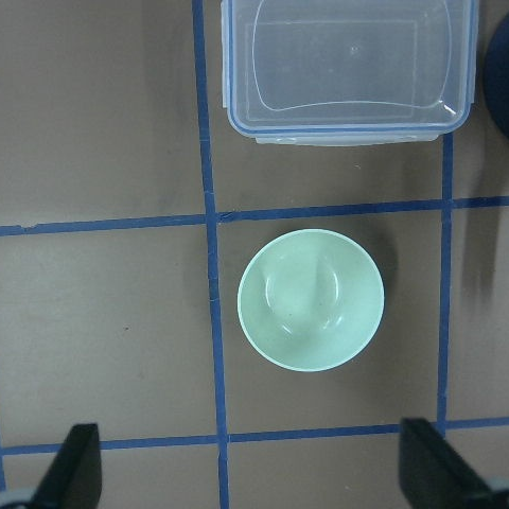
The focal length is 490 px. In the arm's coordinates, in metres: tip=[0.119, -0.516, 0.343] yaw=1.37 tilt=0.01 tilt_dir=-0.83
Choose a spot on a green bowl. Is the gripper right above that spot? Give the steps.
Green bowl: pixel (310, 288)
Where the gripper would land: (224, 277)
Offset right in the picture: about 0.086 m
Offset up in the picture: about -0.013 m
Picture right, in the arm's axes = (cos(yaw), sin(yaw)) = (cos(1.37), sin(1.37)) = (0.199, 0.980)
Picture up, in the arm's axes = (-sin(yaw), cos(yaw)) = (-0.980, 0.199)
Move = offset right * picture right + offset up * picture up = 0.086 * (0.199, 0.980) + (-0.013) * (-0.980, 0.199) = (0.030, 0.082) m
Target = tip + move = (0.119, -0.516) + (0.030, 0.082) = (0.149, -0.434) m
Length of the move = sqrt(0.030^2 + 0.082^2) = 0.087 m
Lined up (within 0.02 m)? 0.087 >= 0.02, so no
